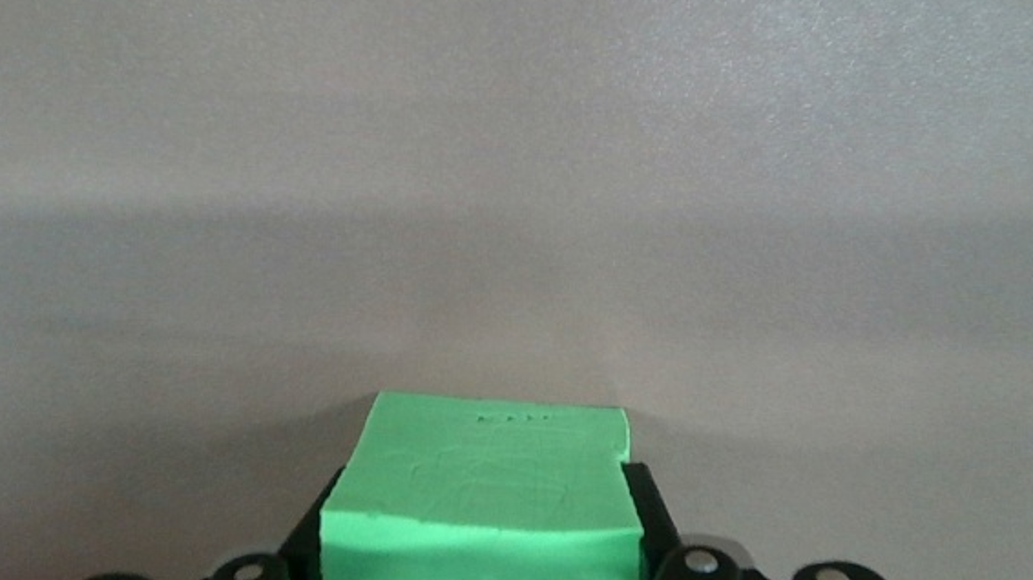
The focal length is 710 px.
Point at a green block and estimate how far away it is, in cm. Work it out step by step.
Position in the image: (480, 526)
Edges: (322, 532), (641, 532)
Span in the image = 641 - 322 = 319 px
Actual span ≈ 5.5 cm
Depth = focal length × actual span / span in the image = 710 × 5.5 / 319 = 12.2 cm
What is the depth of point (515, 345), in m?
0.18
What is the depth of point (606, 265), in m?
0.17
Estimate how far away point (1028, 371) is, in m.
0.18
